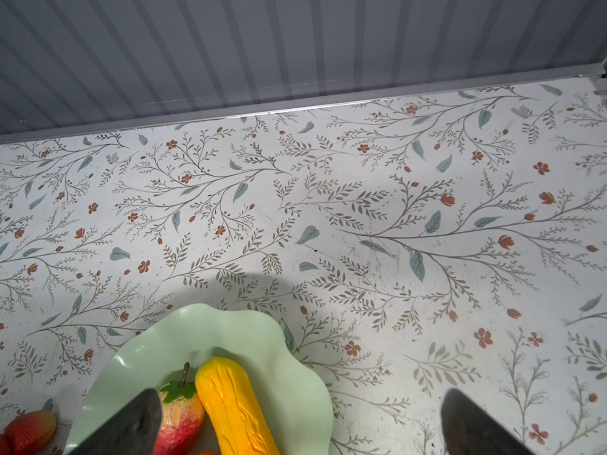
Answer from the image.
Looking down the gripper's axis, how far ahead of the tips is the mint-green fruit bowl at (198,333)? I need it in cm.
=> 14.7
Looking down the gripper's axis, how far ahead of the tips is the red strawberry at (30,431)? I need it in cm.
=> 11.1
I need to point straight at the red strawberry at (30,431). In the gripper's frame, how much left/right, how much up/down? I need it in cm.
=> left 26.6, then down 19.2
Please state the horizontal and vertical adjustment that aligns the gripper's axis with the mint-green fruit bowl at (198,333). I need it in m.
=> left 0.099, then down 0.108
